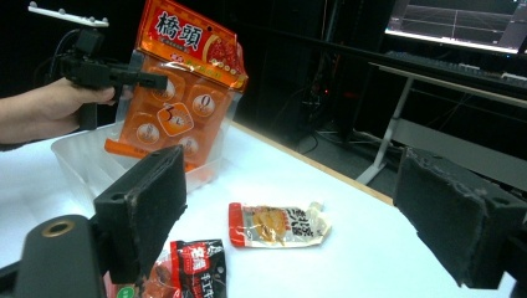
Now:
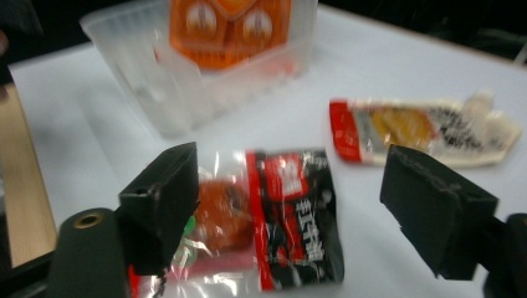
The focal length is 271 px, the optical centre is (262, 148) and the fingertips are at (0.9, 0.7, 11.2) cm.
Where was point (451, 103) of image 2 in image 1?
[301, 206]
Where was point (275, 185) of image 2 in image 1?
[188, 263]
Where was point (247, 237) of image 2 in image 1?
out of view
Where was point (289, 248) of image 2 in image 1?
out of view
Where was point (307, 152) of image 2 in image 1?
[210, 242]
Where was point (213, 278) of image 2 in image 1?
out of view
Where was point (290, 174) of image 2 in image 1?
[198, 255]
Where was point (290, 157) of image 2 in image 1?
[199, 244]
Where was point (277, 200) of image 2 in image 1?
[189, 273]
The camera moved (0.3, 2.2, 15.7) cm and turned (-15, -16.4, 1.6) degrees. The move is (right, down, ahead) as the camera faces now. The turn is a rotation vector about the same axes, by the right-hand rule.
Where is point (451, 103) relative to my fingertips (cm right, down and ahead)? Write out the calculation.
Same point in image 1: (301, 206)
Lens distortion: small
Without the rotation = (301, 206) rotated by (15, 16.4, -1.6) degrees = (385, 133)
Disparity in x = 385 - 451 = -66 px
Pixels from centre = 385 - 262 = 123 px
Depth = (focal length × move right - pixels from centre × move ahead) / disparity = (271 × 0.3 - 123 × 15.7) / (-66) = (81.3 - 1931.1) / (-66) = -1849.8 / (-66) = 28.0 cm
Right of the camera ≈ 19.7 cm
Down from the camera ≈ -4.7 cm
Offset = (right, down, depth) - fingertips = (19.7, -4.7, 28.0) - (0.9, 0.7, 11.2) = (18.8, -5.4, 16.8) cm
Between the fingers? no
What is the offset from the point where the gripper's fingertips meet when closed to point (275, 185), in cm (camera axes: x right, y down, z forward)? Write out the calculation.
Same point in image 1: (188, 263)
Lens distortion: small
Without the rotation = (188, 263) rotated by (15, 16.4, -1.6) degrees = (272, 184)
Disparity in x = 272 - 275 = -3 px, too small to triangulate
Depth by eye ≈ 20.9 cm
Right of the camera = (x - centre x) × depth / focal length = (275 - 262) × 20.9 / 271 = 1.0 cm
Down from the camera = (y - centre y) × depth / focal length = (185 - 148) × 20.9 / 271 = 2.9 cm
Offset = (right, down, depth) - fingertips = (1.0, 2.9, 20.9) - (0.9, 0.7, 11.2) = (0.1, 2.2, 9.7) cm
Between the fingers? no
